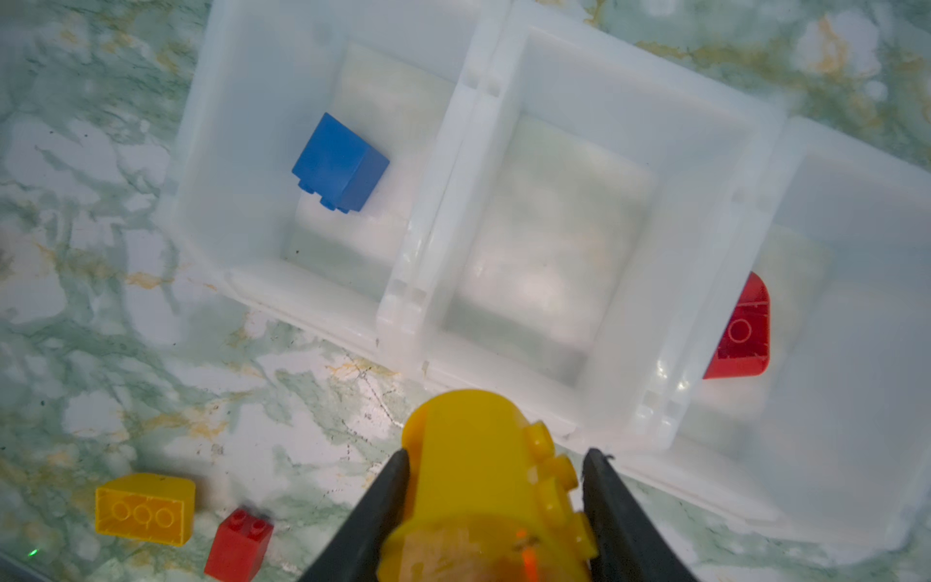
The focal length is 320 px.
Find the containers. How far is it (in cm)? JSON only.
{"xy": [454, 151], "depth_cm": 13.8}
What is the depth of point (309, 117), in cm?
20.3
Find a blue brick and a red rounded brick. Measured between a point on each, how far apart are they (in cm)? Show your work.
Blue brick: pixel (340, 164), depth ≈ 18.6 cm
Red rounded brick: pixel (741, 332), depth ≈ 19.3 cm
Gap across the image ≈ 25.1 cm
Depth gap = 19.3 - 18.6 = 0.7 cm
Straight-line distance = sqrt(gap across the image^2 + depth gap^2) = sqrt(25.1^2 + 0.7^2) = 25.1 cm
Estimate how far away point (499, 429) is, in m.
0.080
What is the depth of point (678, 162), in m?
0.185
